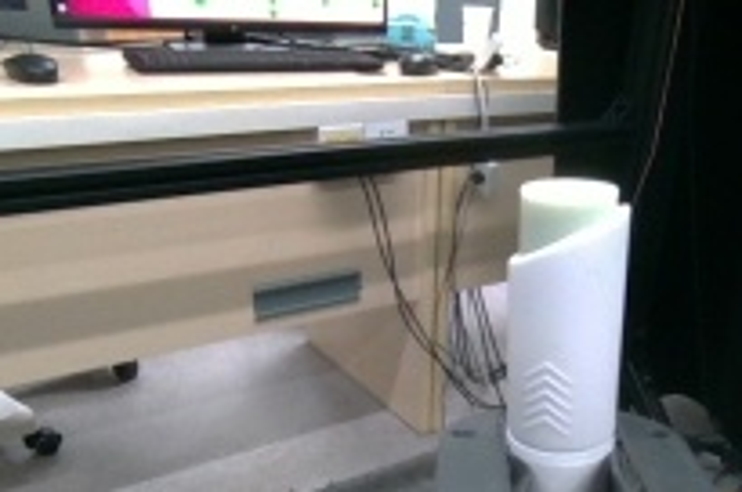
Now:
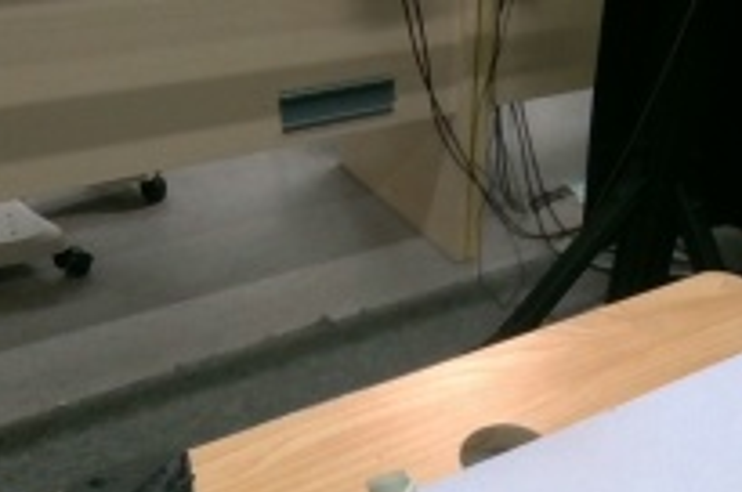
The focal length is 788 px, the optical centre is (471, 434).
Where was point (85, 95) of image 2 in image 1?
[69, 294]
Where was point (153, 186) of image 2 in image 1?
[126, 367]
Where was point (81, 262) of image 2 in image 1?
[50, 442]
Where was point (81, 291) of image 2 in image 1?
[49, 470]
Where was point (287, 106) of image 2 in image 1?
[261, 298]
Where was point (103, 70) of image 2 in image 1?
[88, 271]
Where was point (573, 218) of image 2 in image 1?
hidden
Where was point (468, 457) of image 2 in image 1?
out of view
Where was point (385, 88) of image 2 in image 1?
[352, 279]
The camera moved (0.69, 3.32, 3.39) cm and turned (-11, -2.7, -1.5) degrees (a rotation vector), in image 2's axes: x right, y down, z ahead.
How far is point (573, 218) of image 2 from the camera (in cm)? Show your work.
In image 1: hidden, so can't triangulate
Depth by eye ≈ 188.2 cm
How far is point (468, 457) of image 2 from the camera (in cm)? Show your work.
In image 1: out of view, so can't triangulate
Depth by eye ≈ 40.7 cm
